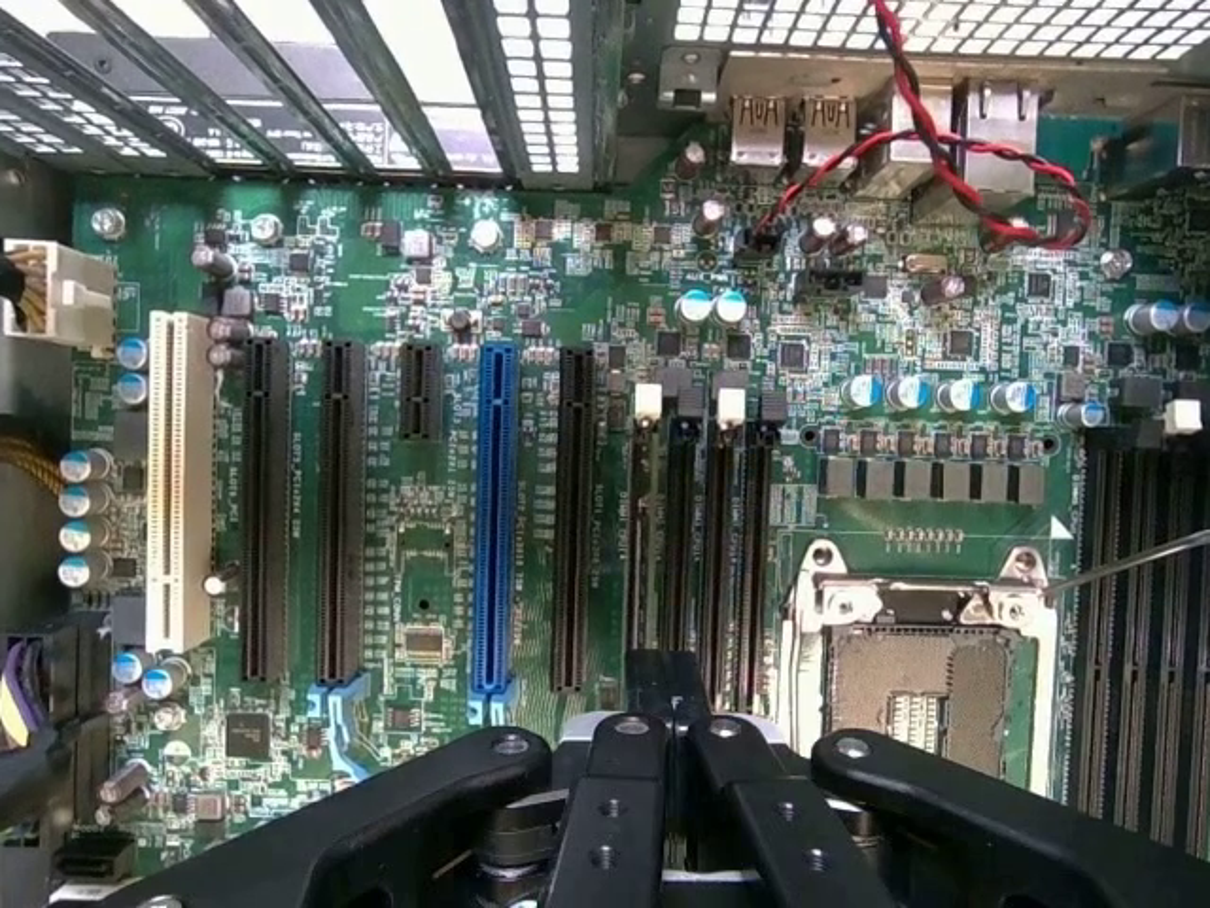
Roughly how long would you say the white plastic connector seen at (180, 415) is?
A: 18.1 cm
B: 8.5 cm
B
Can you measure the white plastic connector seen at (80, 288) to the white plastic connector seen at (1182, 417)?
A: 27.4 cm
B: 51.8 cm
A
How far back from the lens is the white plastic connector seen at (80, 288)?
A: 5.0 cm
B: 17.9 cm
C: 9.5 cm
B
